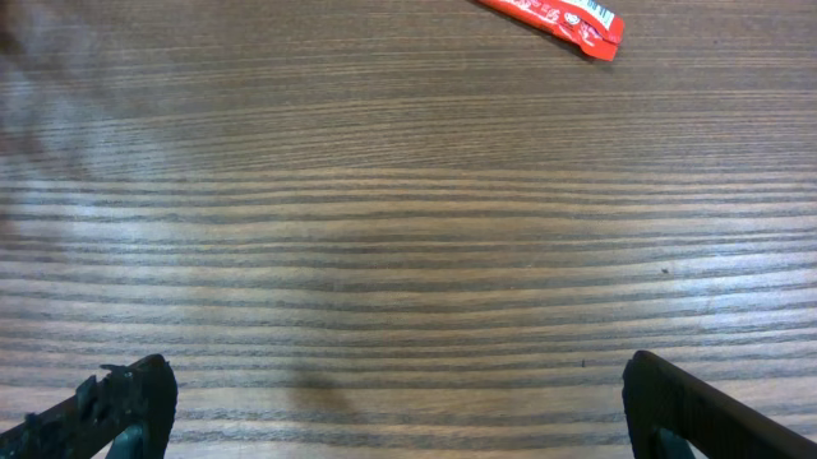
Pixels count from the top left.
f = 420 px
Q1. How far the fingers are from the red wrapper at (577,19)?
(A) 31.0 cm (B) 19.6 cm
A1. (B)

